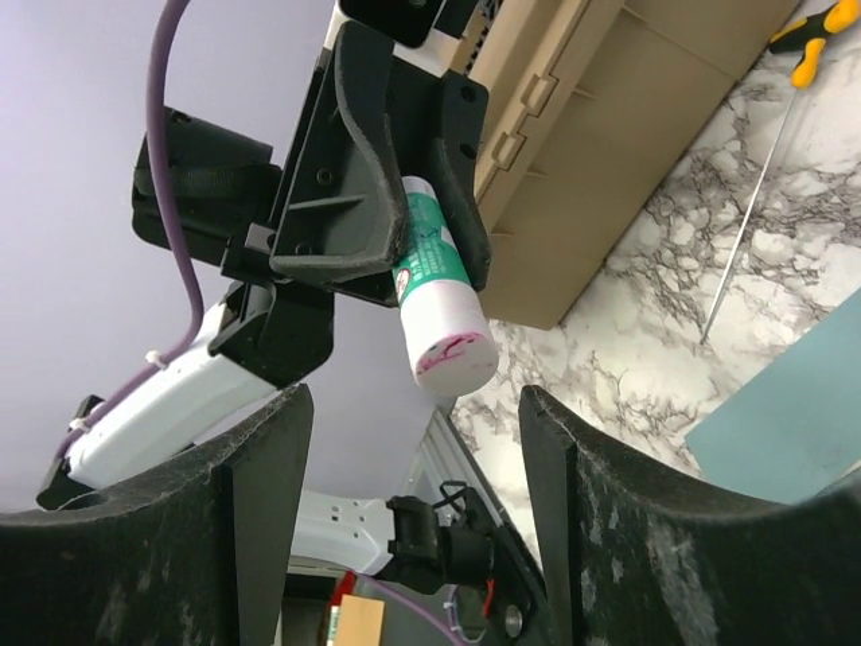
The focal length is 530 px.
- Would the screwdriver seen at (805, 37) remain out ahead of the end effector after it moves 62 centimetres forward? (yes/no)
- no
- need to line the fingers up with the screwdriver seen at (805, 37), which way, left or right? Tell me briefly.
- It's right for the screwdriver seen at (805, 37).
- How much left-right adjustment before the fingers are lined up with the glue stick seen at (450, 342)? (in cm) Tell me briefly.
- Maybe 0.9 centimetres to the right.
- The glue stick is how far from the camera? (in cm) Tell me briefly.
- Its depth is about 11.2 centimetres.
